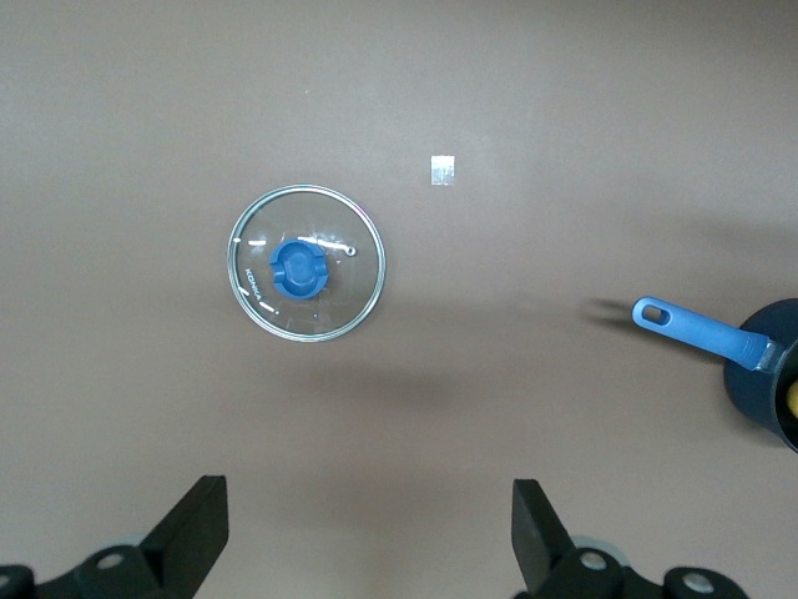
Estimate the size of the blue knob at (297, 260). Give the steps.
Actual span: about 5.9 cm
Endpoints: (294, 240), (304, 299)
Apparent span = sqrt((304 - 294)^2 + (299 - 240)^2) = 60 px
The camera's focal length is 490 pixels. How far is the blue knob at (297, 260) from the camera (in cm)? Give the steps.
Depth = focal length * actual span / apparent span = 490 * 5.9 / 60 = 48.2 cm
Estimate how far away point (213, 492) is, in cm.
13.8
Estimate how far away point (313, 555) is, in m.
0.596
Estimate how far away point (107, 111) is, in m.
0.494
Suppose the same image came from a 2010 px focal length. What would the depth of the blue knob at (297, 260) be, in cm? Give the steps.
Depth = focal length * actual span / apparent span = 2010 * 5.9 / 60 = 197.7 cm
